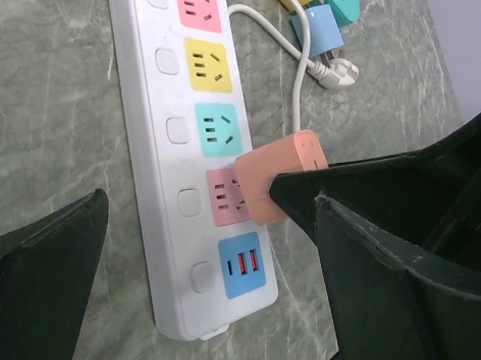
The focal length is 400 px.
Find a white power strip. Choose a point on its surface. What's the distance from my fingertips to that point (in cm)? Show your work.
Where the fingertips would meet: pixel (210, 203), depth ~ 14.9 cm
White power strip: pixel (208, 254), depth ~ 22.7 cm
Ahead = object depth - fingertip depth = 22.7 - 14.9 = 7.8 cm
Right of the fingertips ~ -0.4 cm
Down from the fingertips ~ 3.8 cm
Distance = sqrt(ahead**2 + right**2 + down**2) = sqrt(7.8**2 + (-0.4)**2 + 3.8**2) = 8.7 cm
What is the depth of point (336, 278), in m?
0.120
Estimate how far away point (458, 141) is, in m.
0.133
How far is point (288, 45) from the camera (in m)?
0.356
